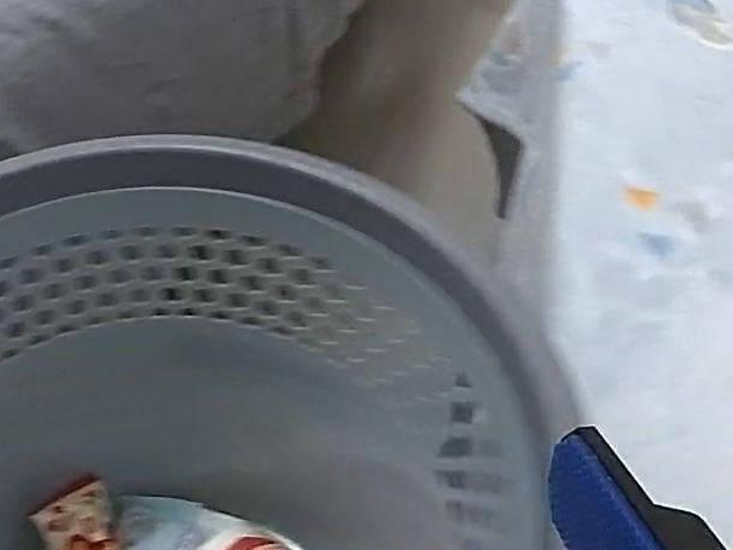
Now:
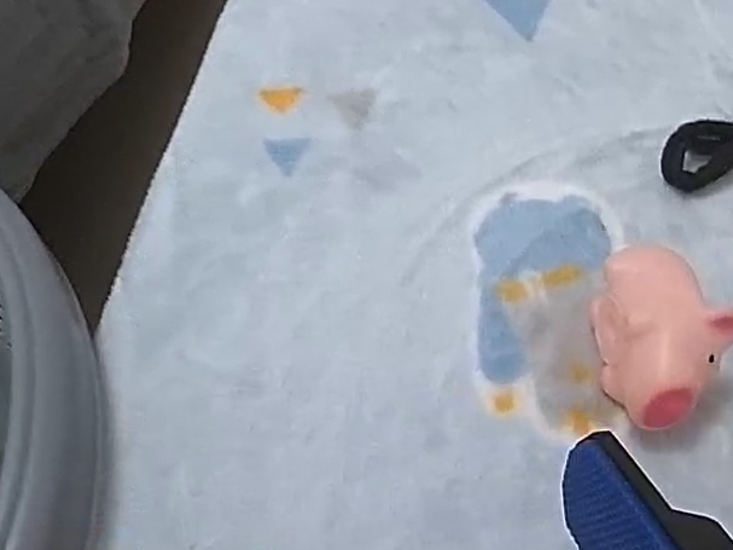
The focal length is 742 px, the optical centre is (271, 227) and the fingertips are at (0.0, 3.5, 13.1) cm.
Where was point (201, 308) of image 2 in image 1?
[634, 365]
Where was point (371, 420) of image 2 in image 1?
out of view
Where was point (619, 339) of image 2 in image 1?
out of view
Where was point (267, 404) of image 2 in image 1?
[692, 444]
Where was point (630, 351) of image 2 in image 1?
out of view
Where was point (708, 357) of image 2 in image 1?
out of view
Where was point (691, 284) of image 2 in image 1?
out of view
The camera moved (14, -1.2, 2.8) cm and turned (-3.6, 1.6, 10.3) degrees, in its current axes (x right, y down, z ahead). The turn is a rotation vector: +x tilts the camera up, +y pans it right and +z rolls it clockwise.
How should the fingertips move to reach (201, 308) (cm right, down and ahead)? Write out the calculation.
Same point in image 1: (634, 365)
Lens distortion: too large to triangulate
Depth by eye ~ 20.5 cm
Right of the camera = (x - centre x) * depth / focal length = (201 - 271) * 20.5 / 742 = -1.9 cm
Down from the camera = (y - centre y) * depth / focal length = (308 - 227) * 20.5 / 742 = 2.2 cm
From the fingertips = (right, down, depth) - fingertips = (-1.9, 2.2, 20.5) - (0.0, 3.5, 13.1) = (-1.9, -1.3, 7.4) cm
Would the fingertips close on that exact spot? no
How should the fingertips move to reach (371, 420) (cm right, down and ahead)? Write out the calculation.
Same point in image 1: out of view, so can't triangulate
Depth by eye ~ 17.8 cm
Right of the camera = (x - centre x) * depth / focal length = (371 - 271) * 17.8 / 742 = 2.4 cm
Down from the camera = (y - centre y) * depth / focal length = (420 - 227) * 17.8 / 742 = 4.6 cm
From the fingertips = (right, down, depth) - fingertips = (2.4, 4.6, 17.8) - (0.0, 3.5, 13.1) = (2.4, 1.1, 4.7) cm
Would the fingertips close on that exact spot? no
